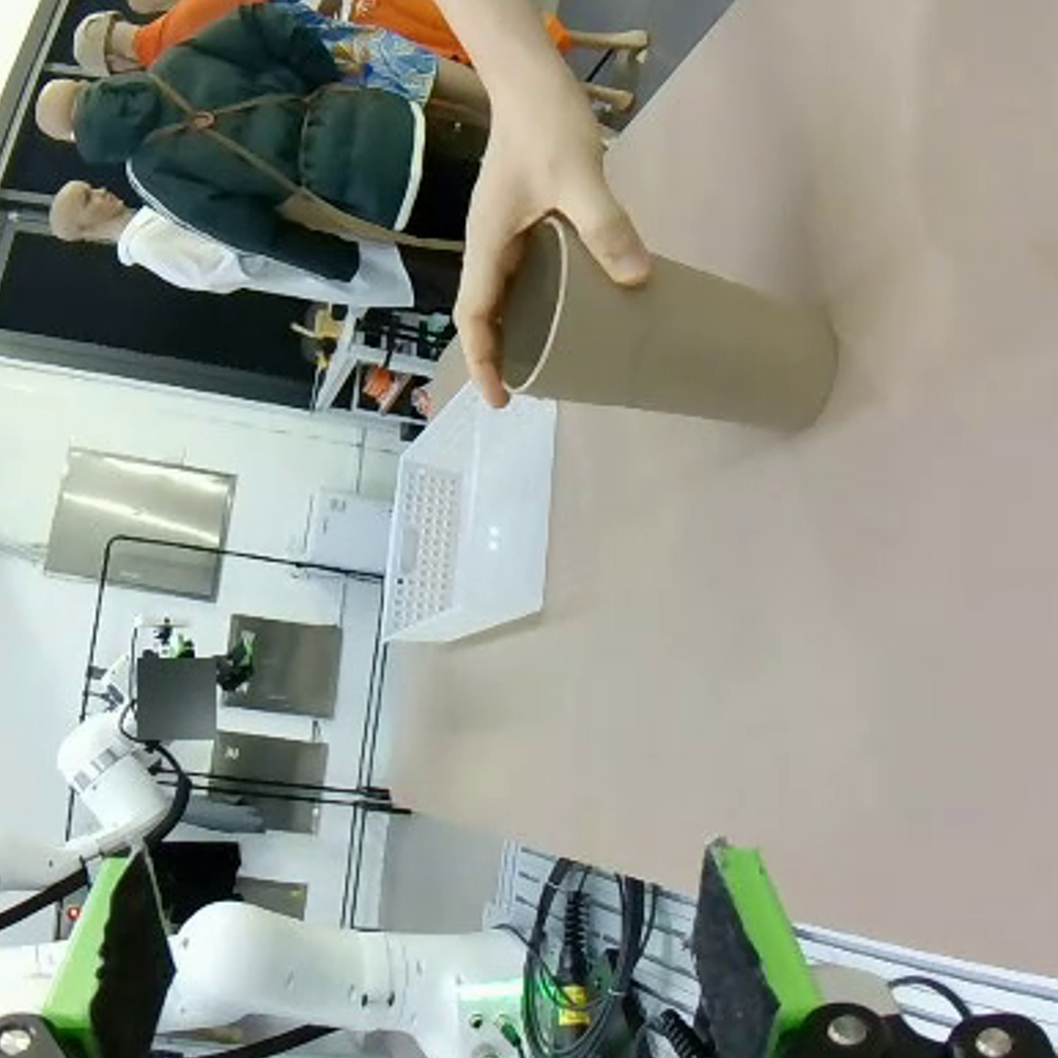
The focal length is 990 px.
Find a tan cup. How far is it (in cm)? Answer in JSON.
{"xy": [694, 346], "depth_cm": 44.7}
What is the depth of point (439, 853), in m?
3.708
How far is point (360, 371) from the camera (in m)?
3.765
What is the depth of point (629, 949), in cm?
81.4
